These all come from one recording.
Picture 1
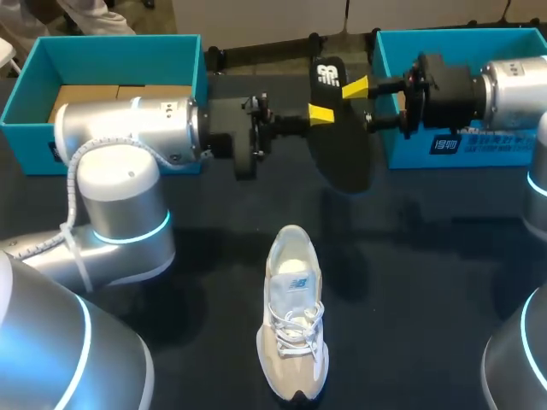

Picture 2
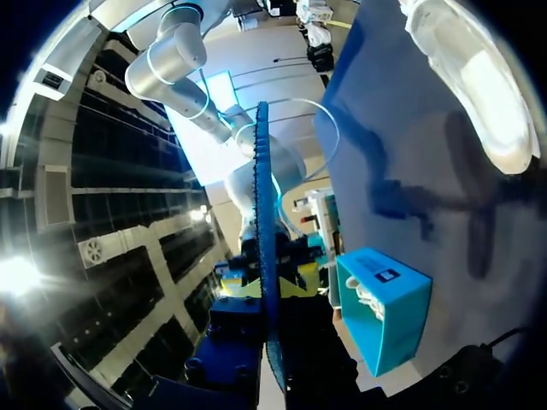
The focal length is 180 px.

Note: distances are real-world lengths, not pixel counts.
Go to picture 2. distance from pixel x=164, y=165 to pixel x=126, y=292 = 366 cm.
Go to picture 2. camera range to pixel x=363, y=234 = 65 cm.
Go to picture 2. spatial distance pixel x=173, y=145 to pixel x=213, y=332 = 646 cm.
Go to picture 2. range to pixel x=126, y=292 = 255 cm.
